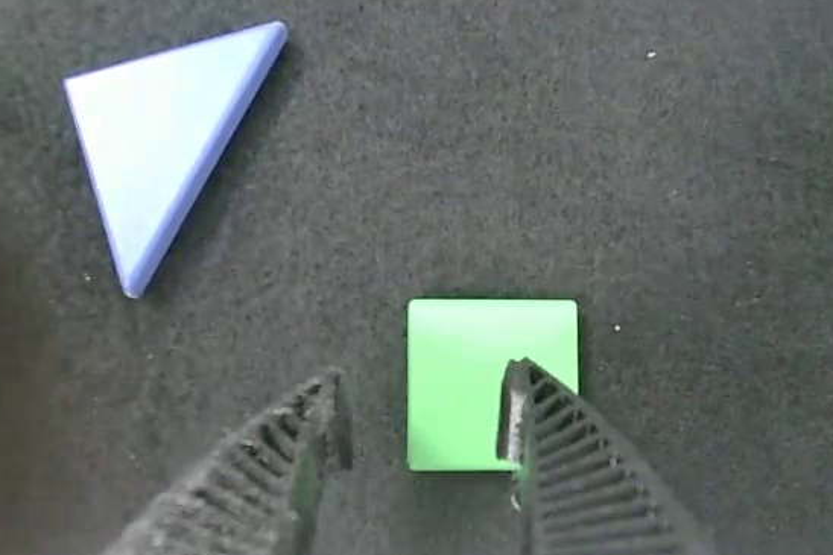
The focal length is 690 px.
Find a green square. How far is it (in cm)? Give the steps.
Position in the image: (484, 364)
Edges: (492, 298), (492, 470)
Span in the image = 470 − 298 = 172 px
Actual span ≈ 3.6 cm
Distance from the camera = focal length × actual span / span in the image = 690 × 3.6 / 172 = 14.4 cm
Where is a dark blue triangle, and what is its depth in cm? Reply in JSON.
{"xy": [169, 136], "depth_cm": 14.7}
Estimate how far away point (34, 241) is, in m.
0.153
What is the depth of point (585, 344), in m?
0.152
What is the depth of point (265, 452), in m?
0.103
